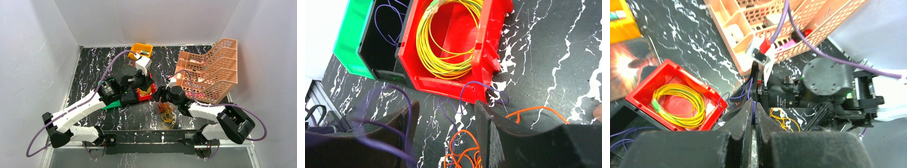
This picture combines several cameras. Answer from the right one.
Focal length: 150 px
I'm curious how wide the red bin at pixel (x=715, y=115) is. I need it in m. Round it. around 0.12 m
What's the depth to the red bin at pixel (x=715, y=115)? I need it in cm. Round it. around 38 cm
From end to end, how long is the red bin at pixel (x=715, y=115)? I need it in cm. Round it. around 19 cm
